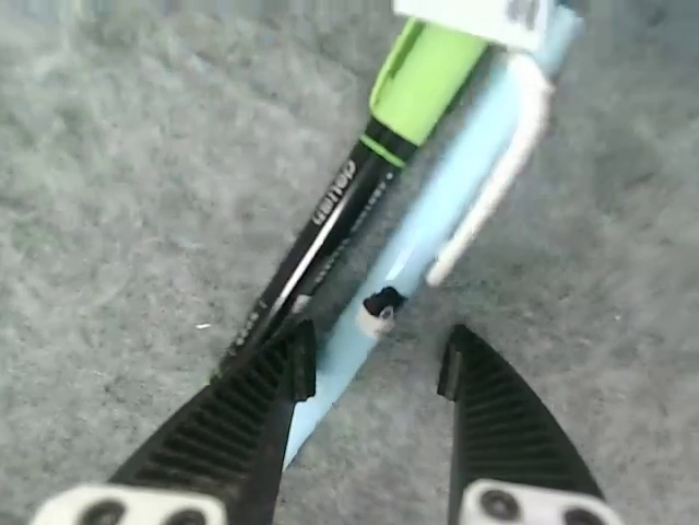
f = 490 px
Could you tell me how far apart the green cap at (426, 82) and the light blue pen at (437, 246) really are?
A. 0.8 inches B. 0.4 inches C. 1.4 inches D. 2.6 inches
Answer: C
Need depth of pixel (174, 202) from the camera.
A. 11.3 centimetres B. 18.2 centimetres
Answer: A
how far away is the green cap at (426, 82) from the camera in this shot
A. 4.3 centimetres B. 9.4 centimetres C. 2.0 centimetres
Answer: B
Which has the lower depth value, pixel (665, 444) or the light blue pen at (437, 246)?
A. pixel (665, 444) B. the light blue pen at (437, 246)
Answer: B
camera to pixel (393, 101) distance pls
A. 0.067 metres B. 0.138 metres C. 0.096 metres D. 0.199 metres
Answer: C
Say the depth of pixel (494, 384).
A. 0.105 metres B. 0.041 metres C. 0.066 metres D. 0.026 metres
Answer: A
